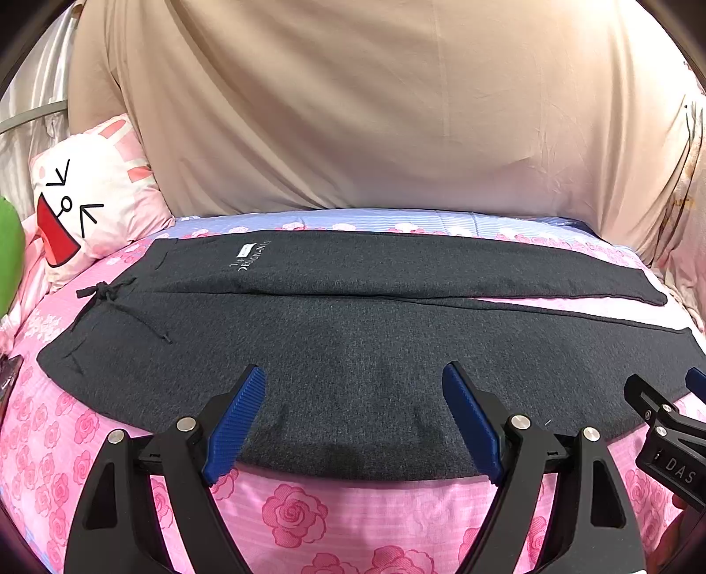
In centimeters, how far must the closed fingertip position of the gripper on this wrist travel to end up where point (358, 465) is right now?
6.0

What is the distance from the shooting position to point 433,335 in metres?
0.22

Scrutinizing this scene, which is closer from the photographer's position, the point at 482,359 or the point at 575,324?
the point at 482,359

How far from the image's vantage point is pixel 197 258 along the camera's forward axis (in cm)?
34.4

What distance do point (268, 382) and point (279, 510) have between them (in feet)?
0.30

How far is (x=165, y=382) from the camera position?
17.1 centimetres

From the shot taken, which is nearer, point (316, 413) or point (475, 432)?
point (475, 432)

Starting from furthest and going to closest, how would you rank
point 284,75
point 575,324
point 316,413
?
point 284,75
point 575,324
point 316,413

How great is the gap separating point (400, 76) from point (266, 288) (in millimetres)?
347

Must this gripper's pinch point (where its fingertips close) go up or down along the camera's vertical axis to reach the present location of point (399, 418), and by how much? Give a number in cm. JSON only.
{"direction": "down", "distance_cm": 4.2}

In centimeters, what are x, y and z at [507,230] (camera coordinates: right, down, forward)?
(28.0, -12.3, 43.6)

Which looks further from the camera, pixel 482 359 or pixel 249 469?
pixel 482 359

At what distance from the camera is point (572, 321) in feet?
0.75

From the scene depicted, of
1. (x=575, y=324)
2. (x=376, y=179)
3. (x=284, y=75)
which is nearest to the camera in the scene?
(x=575, y=324)

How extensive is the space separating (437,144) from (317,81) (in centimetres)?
21.0

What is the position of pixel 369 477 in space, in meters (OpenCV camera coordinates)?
(0.008, 0.100, 0.127)

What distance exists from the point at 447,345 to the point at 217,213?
56.1cm

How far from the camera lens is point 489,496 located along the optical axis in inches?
4.36

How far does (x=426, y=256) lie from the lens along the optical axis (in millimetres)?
331

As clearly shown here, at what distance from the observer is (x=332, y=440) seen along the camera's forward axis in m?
0.15

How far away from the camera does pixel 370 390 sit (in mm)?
180

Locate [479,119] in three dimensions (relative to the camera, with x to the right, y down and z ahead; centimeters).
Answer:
(19.2, -27.3, 32.4)

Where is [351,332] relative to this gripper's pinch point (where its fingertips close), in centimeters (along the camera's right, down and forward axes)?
(-0.3, -0.5, 9.7)

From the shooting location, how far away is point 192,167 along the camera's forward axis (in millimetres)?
455

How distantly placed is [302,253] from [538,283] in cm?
29.9

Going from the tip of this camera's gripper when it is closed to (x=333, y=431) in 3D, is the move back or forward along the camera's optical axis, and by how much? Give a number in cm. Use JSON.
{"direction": "forward", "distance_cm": 2.3}

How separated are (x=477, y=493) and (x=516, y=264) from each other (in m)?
0.29
